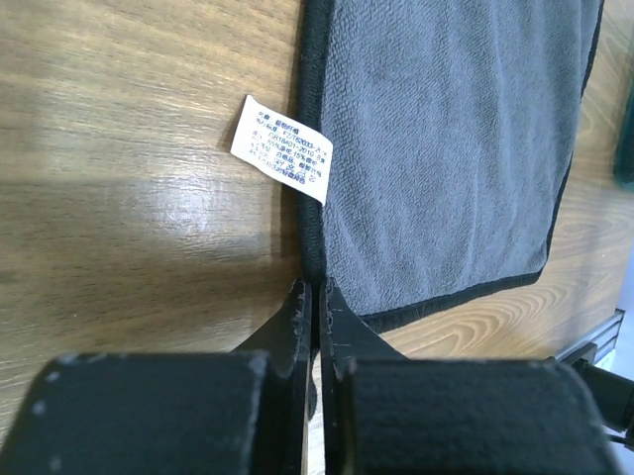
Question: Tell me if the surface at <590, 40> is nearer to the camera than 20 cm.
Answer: no

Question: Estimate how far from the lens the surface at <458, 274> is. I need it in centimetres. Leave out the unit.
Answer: 21.9

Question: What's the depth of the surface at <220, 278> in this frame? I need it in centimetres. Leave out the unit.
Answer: 12.9

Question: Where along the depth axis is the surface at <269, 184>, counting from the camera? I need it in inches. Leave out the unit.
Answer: 5.3

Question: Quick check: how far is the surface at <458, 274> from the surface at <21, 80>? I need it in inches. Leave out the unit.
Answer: 8.1

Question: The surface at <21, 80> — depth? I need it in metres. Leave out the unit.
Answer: 0.086

